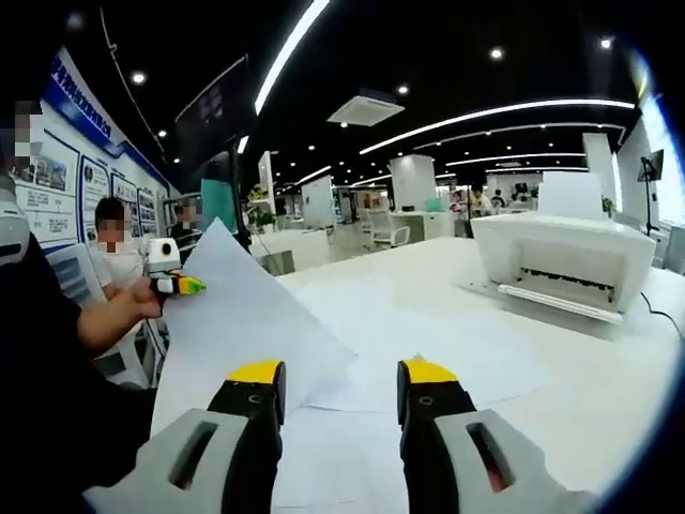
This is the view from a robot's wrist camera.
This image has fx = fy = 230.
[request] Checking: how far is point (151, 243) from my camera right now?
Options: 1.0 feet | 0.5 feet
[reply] 1.0 feet
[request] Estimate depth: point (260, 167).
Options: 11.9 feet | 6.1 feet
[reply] 11.9 feet
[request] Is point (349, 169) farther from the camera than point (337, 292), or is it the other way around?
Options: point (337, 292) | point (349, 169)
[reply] point (349, 169)
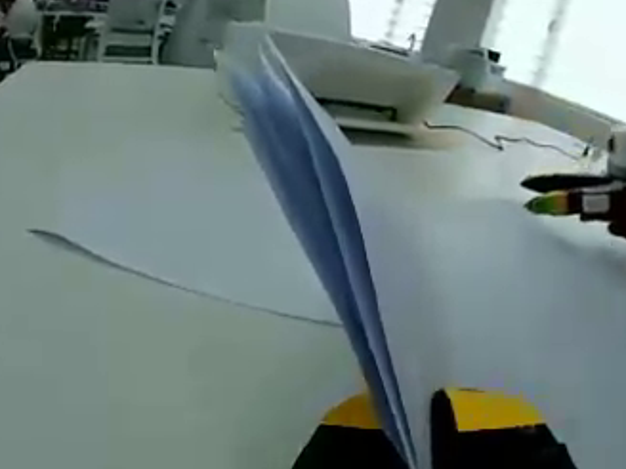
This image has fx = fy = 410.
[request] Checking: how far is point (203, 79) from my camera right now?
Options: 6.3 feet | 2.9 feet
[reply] 2.9 feet
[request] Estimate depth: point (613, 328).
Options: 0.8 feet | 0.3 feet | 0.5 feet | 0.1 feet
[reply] 0.8 feet
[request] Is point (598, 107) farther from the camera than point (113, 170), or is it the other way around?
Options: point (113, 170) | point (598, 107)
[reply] point (598, 107)
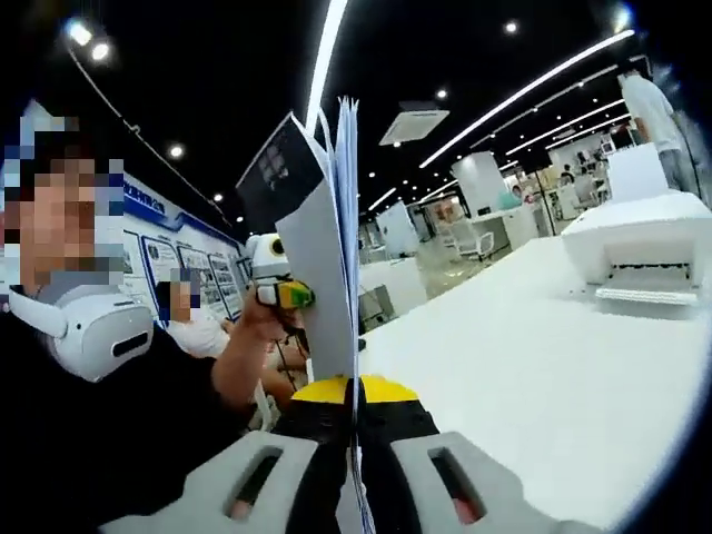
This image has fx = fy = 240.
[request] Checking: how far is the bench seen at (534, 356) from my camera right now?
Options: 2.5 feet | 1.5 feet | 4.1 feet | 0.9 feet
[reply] 0.9 feet
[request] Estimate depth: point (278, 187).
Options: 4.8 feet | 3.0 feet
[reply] 3.0 feet
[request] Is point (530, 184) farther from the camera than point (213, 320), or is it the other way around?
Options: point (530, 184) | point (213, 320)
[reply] point (530, 184)
